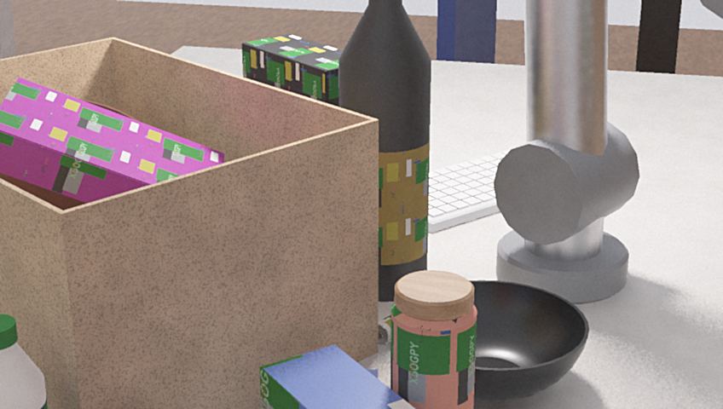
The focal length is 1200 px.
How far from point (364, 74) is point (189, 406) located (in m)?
0.35

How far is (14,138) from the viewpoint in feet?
3.13

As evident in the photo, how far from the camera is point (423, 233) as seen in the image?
3.840 ft

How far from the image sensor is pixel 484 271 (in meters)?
1.24

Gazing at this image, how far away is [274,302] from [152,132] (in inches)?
8.71

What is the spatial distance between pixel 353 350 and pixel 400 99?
9.22 inches

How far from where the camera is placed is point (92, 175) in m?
0.97

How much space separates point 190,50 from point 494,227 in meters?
0.92

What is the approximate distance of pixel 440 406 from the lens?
862mm

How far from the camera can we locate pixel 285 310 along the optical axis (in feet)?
3.22

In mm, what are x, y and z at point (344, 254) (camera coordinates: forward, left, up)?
(1012, 15, -42)

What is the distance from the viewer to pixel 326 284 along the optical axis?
1.01 meters

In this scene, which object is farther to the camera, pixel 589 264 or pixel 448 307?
pixel 589 264

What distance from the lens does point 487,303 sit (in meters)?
1.09

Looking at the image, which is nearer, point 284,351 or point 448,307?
point 448,307

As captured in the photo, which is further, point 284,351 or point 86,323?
point 284,351

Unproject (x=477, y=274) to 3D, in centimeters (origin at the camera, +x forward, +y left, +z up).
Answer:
(123.3, -12.0, -7.2)
